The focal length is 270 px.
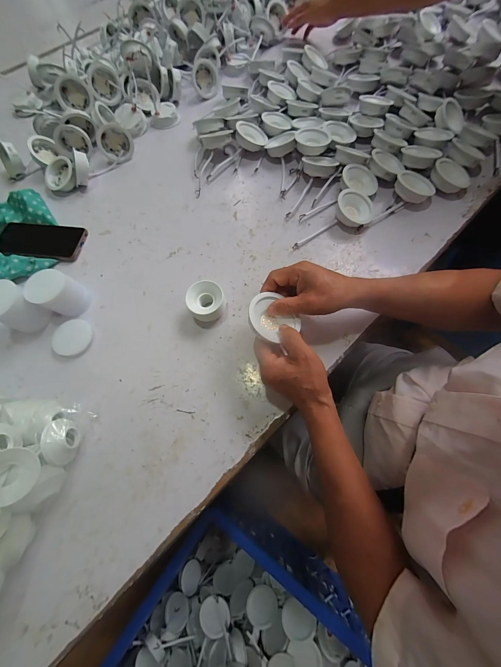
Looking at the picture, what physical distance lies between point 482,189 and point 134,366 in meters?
0.704

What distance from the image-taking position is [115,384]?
1.377 ft

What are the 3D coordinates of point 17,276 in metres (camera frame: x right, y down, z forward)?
(-0.412, -0.104, 0.476)

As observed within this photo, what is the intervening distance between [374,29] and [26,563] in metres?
1.283

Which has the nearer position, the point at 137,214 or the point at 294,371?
the point at 294,371

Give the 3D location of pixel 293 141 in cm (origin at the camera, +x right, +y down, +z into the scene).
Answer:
(8.5, -38.7, 51.6)

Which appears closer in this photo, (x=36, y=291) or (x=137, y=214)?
(x=36, y=291)

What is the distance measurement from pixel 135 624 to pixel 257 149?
1.044 metres

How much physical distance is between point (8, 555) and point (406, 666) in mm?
395

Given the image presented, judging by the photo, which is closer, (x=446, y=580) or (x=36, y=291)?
(x=446, y=580)

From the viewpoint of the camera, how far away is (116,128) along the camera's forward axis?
55.2cm

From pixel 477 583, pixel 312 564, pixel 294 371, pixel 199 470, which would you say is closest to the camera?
pixel 477 583

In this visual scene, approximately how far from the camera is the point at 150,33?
2.009 ft

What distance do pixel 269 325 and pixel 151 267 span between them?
10.56 inches

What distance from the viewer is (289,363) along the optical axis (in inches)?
12.61

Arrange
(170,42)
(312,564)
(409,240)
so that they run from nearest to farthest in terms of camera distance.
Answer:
(409,240), (170,42), (312,564)

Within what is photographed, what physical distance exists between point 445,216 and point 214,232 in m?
0.426

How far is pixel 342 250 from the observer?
0.472m

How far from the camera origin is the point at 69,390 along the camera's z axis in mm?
421

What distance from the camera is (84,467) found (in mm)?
384

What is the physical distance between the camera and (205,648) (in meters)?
0.674

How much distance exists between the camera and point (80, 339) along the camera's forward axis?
43.8 cm

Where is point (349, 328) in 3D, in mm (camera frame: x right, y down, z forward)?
(155, -10, 426)
